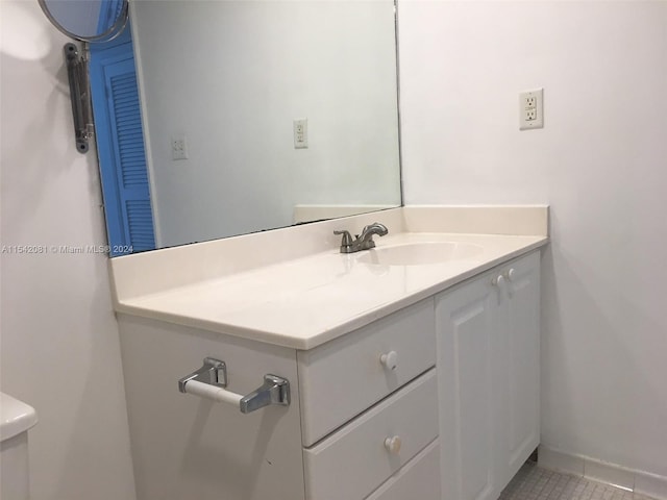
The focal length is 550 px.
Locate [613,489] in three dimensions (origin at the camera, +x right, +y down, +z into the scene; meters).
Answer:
(0.86, 0.73, 1.67)

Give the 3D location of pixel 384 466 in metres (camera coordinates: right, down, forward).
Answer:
(0.09, 0.40, 1.00)

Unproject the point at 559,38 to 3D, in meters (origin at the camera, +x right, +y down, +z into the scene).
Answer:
(0.67, -0.63, 1.61)

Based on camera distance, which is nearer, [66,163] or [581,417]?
[66,163]

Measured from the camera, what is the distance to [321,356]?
0.85 metres

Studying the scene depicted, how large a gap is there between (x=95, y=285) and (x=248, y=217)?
524 mm

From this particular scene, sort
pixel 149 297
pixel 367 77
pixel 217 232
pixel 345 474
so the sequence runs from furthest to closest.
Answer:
pixel 367 77, pixel 217 232, pixel 149 297, pixel 345 474

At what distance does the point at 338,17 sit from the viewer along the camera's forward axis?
6.26ft

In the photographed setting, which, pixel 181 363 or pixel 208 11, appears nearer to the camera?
pixel 181 363

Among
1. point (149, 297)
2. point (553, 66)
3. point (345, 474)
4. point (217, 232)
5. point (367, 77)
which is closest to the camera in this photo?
point (345, 474)

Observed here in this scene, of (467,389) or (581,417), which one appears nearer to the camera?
(467,389)

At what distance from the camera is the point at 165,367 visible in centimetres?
105

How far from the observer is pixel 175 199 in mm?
1353

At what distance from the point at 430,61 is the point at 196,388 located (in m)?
1.42

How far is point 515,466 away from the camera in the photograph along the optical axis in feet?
5.29

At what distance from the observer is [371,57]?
6.42 feet

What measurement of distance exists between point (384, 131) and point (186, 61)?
790mm

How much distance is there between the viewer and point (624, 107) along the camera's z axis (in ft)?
5.03

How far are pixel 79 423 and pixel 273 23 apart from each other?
1.31 meters

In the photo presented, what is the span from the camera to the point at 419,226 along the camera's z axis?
196 centimetres

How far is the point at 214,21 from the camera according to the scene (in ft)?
5.12

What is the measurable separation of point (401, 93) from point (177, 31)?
856 millimetres

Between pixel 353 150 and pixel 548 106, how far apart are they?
25.9 inches
